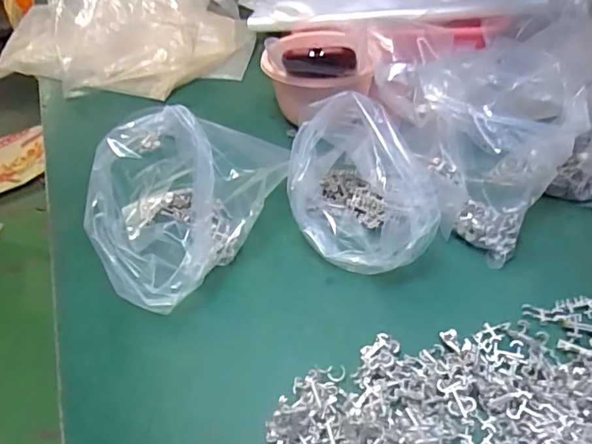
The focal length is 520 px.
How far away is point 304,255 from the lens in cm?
51.2

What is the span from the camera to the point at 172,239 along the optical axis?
1.692 feet

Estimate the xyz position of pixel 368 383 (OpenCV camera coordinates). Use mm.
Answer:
(53, 119, 384)

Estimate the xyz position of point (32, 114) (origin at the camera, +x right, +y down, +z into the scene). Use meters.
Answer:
(-1.229, -0.502, 2.432)

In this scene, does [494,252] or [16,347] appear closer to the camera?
[494,252]

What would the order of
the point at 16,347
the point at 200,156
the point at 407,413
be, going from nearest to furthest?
the point at 407,413, the point at 200,156, the point at 16,347

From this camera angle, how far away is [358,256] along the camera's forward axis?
0.472m

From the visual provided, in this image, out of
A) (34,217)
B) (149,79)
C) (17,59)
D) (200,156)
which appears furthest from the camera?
(34,217)

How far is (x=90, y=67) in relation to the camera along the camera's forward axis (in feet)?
2.645

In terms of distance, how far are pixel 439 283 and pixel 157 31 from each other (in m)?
0.620

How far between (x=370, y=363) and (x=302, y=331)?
0.229 ft

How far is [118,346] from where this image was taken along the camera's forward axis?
0.440 meters

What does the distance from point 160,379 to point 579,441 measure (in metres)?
0.303

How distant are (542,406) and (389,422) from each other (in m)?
0.110

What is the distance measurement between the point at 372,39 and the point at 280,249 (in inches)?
13.98

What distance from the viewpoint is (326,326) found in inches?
17.43

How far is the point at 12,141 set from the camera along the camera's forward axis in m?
2.013

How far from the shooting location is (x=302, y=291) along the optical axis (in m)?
0.477

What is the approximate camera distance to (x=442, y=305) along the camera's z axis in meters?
0.449

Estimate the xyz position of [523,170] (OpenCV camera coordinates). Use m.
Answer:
(0.243, -0.056, 0.556)

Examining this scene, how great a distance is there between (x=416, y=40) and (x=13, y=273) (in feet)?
4.404

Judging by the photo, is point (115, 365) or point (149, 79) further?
point (149, 79)

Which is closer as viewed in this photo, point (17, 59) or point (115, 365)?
point (115, 365)
